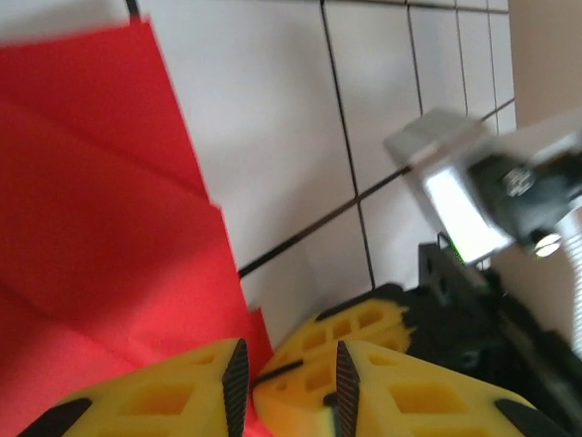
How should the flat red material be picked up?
Pinch it gently by a free edge and lift slowly so it doesn't crease or tear.
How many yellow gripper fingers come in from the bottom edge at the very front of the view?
Two yellow fingers come in from the bottom edge.
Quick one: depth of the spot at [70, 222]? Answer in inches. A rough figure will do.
4 in
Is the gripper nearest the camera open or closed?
Open, just slightly
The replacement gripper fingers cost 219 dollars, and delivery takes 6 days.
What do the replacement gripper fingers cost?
219 dollars
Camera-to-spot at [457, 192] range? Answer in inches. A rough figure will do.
4 in
